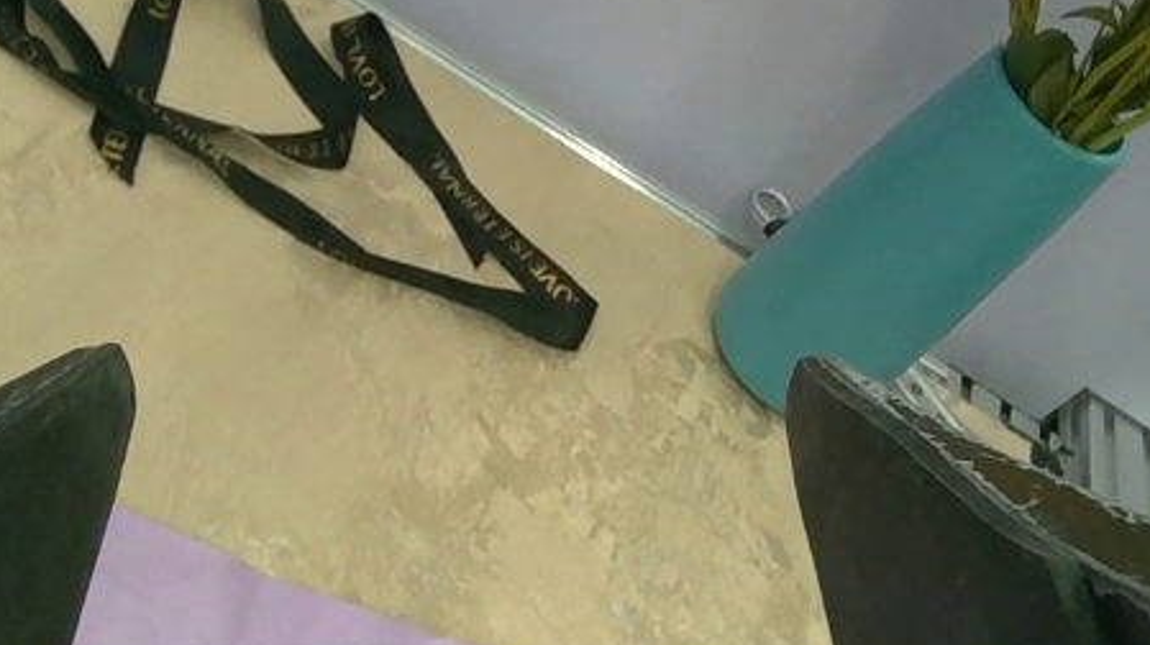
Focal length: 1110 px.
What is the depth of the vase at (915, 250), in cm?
51.0
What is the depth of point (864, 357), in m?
0.545
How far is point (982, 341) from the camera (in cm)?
70.5
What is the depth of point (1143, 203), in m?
0.612
